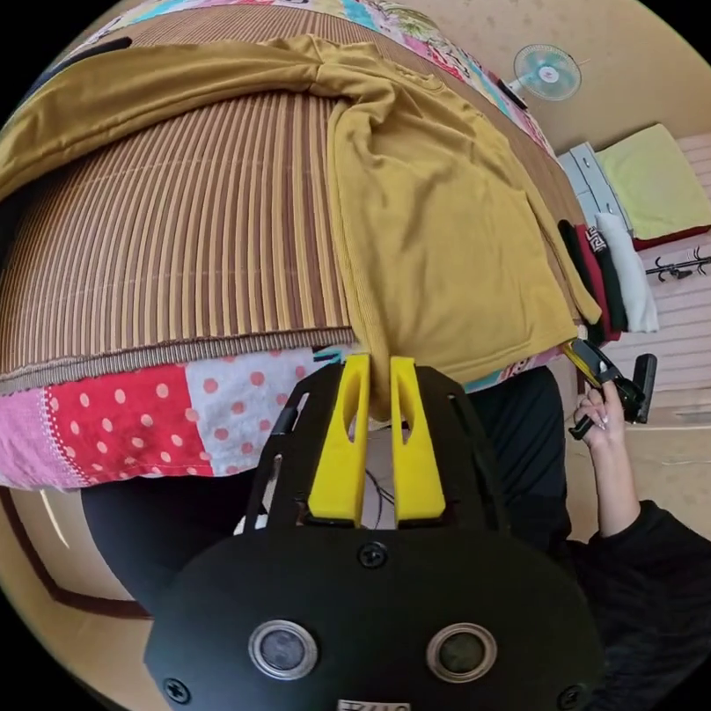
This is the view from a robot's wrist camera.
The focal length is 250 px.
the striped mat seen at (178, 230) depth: 13.4 centimetres
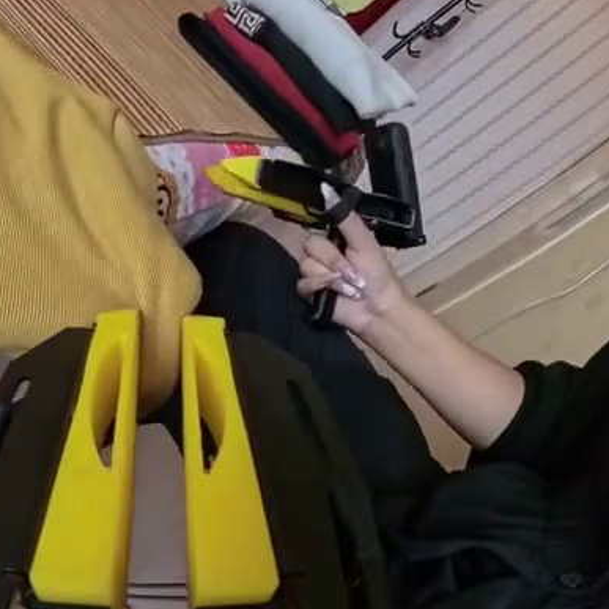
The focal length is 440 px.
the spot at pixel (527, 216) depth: 221.7 centimetres
